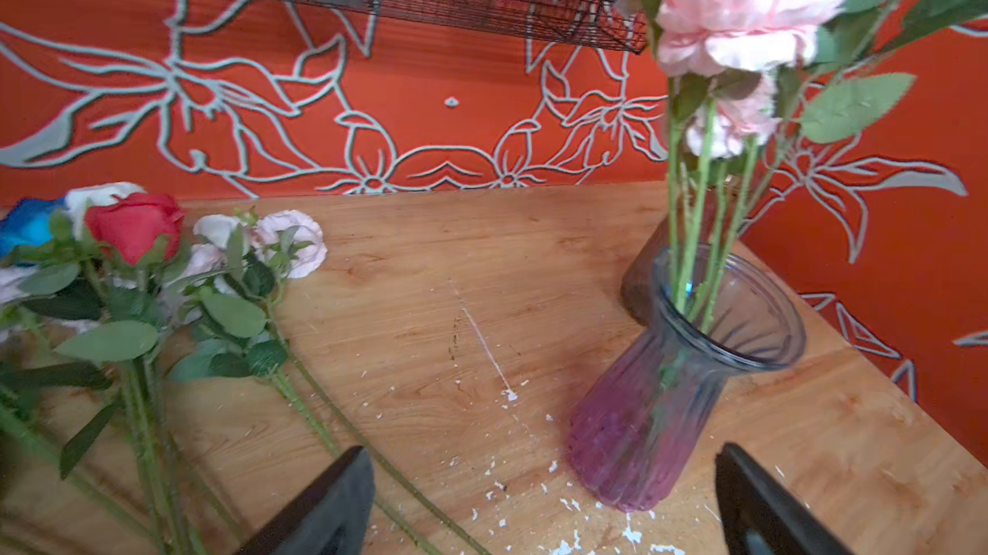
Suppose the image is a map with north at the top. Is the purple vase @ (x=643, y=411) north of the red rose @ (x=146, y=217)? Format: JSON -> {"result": "no"}
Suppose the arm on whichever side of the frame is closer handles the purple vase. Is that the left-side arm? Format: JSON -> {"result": "no"}
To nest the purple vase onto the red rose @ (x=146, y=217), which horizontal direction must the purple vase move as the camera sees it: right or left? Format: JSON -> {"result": "left"}
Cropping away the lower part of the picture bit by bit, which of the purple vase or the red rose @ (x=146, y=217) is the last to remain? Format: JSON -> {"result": "the red rose"}
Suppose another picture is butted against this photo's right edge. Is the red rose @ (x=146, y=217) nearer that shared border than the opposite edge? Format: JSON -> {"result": "no"}
